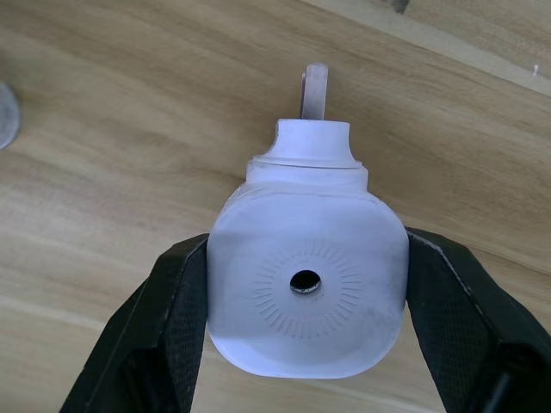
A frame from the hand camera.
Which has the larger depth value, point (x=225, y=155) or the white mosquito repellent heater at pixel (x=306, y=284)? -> Point (x=225, y=155) is farther.
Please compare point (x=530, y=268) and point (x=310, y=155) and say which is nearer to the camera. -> Should be point (x=310, y=155).
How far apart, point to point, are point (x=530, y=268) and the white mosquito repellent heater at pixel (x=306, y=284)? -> Straight line: 11.4cm.
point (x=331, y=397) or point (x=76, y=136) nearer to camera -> Point (x=76, y=136) is closer to the camera.
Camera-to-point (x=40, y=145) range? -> The depth is 12.7cm.
